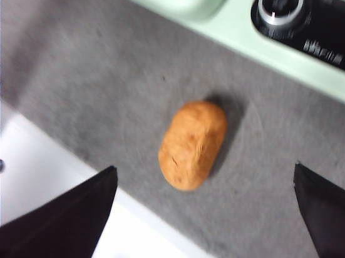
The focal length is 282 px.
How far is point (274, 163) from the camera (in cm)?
28.1
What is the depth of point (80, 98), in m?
0.365
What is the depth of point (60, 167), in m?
0.374
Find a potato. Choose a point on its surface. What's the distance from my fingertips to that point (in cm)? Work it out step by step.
Where the fingertips would meet: pixel (207, 174), depth ≈ 12.3 cm
Potato: pixel (192, 144), depth ≈ 25.8 cm
Forward = object depth - fingertip depth = 25.8 - 12.3 = 13.5 cm
Right of the fingertips ≈ -1.3 cm
Down from the fingertips ≈ 0.5 cm
Total distance = √(forward² + right² + down²) = √(13.5² + (-1.3)² + 0.5²) = 13.6 cm
